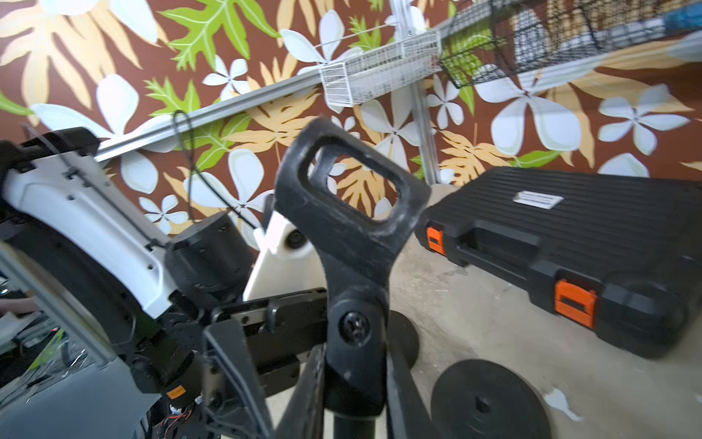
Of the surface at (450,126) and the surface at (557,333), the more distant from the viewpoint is the surface at (450,126).
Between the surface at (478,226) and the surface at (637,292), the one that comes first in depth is the surface at (637,292).
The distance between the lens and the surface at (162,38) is 51 cm.
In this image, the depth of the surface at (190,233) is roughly 24 cm.
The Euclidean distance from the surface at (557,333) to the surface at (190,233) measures 45 cm.
